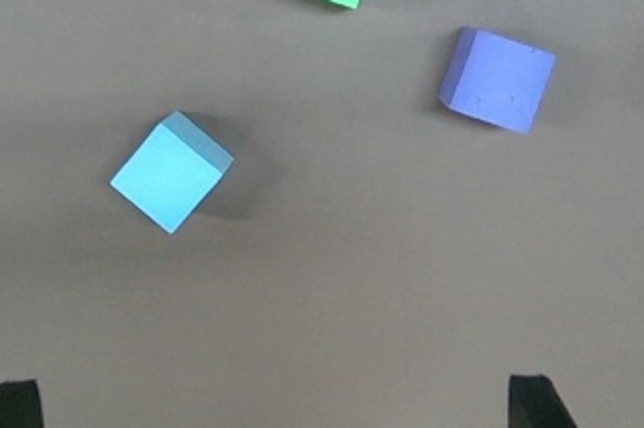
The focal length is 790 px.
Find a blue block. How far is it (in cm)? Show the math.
Pixel: (176, 168)
Endpoints: (141, 208), (204, 133)
Apparent size = √((204 − 141)² + (208 − 133)²) = 98 px
Physical size ≈ 7.0 cm
Depth = focal length × physical size / apparent size = 790 × 7.0 / 98 = 56.4 cm
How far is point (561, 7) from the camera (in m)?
0.61
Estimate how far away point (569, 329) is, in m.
0.64
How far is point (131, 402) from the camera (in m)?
0.66
